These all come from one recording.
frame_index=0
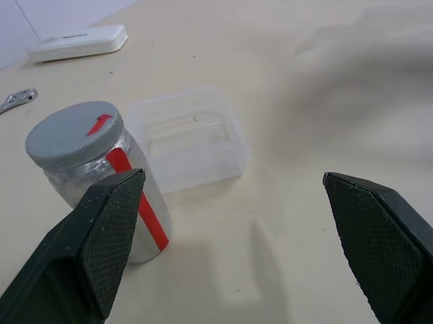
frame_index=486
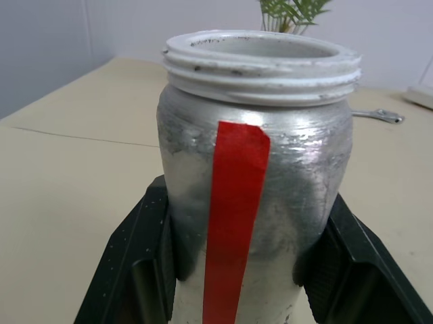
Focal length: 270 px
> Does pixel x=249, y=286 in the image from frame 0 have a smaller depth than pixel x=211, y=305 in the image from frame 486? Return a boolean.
False
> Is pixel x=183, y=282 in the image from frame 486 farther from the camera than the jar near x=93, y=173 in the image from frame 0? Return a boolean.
False
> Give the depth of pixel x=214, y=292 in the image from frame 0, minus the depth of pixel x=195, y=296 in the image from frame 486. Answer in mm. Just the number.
107
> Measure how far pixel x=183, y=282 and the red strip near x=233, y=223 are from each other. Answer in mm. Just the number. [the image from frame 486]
30
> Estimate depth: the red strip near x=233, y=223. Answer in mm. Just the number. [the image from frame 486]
58
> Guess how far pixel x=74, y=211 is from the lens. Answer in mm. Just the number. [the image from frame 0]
68
